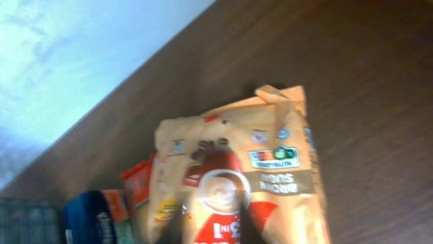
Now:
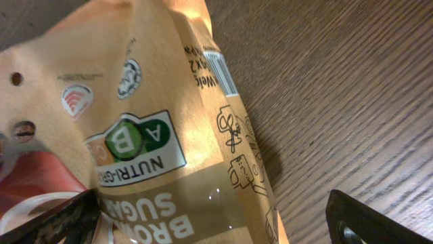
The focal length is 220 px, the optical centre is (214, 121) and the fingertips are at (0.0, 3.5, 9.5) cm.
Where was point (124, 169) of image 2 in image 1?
[276, 163]
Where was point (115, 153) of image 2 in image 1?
[276, 156]
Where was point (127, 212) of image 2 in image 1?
[271, 179]
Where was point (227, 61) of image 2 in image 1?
[313, 134]
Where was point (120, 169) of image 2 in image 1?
[274, 162]
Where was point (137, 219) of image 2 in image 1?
[275, 181]
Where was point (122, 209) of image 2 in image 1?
[269, 177]
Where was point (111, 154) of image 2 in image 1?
[274, 157]
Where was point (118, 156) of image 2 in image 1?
[277, 158]
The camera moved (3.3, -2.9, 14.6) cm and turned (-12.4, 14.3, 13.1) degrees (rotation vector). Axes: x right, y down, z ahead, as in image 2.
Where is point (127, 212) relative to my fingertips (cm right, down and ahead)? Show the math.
Match in image 1: (271, 179)
Lens distortion: small
With the camera's turn undone = (271, 179) rotated by (12.4, -14.3, -13.1) degrees = (220, 122)
Shift in x = 220 − 127 = 93 px
Pixels from centre = 220 − 214 = 6 px
Depth = (focal length × move right − pixels from centre × move ahead) / shift = (220 × 3.3 − 6 × 14.6) / 93 = (726 − 87.6) / 93 = 638.4 / 93 = 6.9 cm
Right of the camera = (x − centre x) × depth / focal length = (127 − 214) × 6.9 / 220 = -2.7 cm
Down from the camera = (y − centre y) × depth / focal length = (212 − 121) × 6.9 / 220 = 2.9 cm
Offset = (right, down, depth) − fingertips = (-2.7, 2.9, 6.9) − (0.0, 3.5, 9.5) = (-2.7, -0.6, -2.6) cm
Is that point where the fingertips would close? maybe
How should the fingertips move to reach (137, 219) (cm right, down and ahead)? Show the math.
Match in image 1: (275, 181)
Lens distortion: small
With the camera's turn undone = (275, 181) rotated by (12.4, -14.3, -13.1) degrees = (224, 123)
Shift in y = 123 − 219 = -96 px
Pixels from centre = 123 − 121 = 2 px
Depth = (focal length × move down − pixels from centre × move ahead) / shift = (220 × (-2.9) − 2 × 14.6) / (-96) = (-638 − 29.2) / (-96) = -667.2 / (-96) = 7.0 cm
Right of the camera = (x − centre x) × depth / focal length = (137 − 214) × 7.0 / 220 = -2.5 cm
Down from the camera = (y − centre y) × depth / focal length = (219 − 121) × 7.0 / 220 = 3.1 cm
Offset = (right, down, depth) − fingertips = (-2.5, 3.1, 7.0) − (0.0, 3.5, 9.5) = (-2.5, -0.4, -2.5) cm
Is that point where the fingertips would close? maybe
